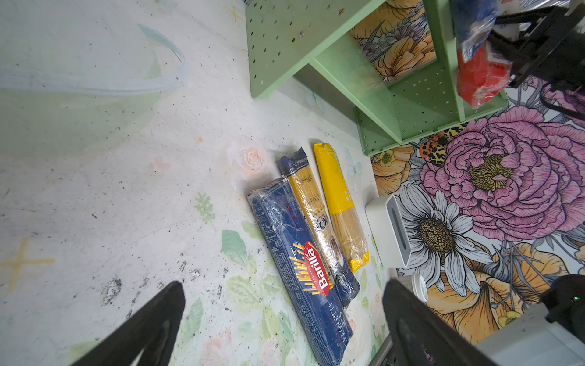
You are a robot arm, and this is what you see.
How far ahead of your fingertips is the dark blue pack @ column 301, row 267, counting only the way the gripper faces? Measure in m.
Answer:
around 0.147 m
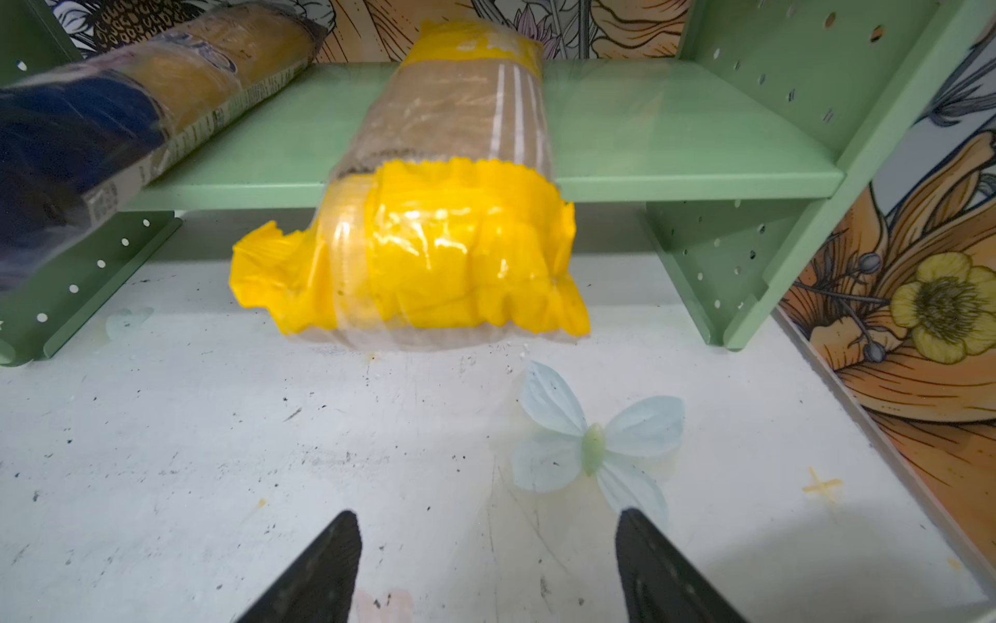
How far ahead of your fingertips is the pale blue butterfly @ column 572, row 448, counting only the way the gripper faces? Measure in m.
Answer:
around 0.093 m
